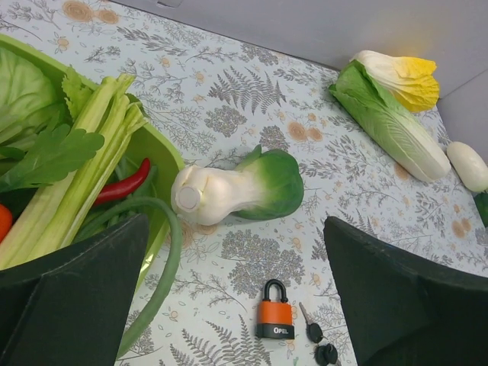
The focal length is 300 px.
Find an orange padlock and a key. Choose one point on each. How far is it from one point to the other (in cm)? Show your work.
Orange padlock: at (275, 320), depth ≈ 36.2 cm
Key: at (314, 331), depth ≈ 39.9 cm
Offset across the image ≈ 6.5 cm
Depth offset = 39.9 − 36.2 = 3.7 cm
Total distance = √(offset across the image² + depth offset²) = √(6.5² + 3.7²) = 7.5 cm
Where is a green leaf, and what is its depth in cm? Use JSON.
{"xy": [59, 152], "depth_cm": 24.5}
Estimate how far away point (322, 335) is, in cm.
40.0
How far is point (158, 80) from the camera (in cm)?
44.7
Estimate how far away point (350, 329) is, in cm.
11.5
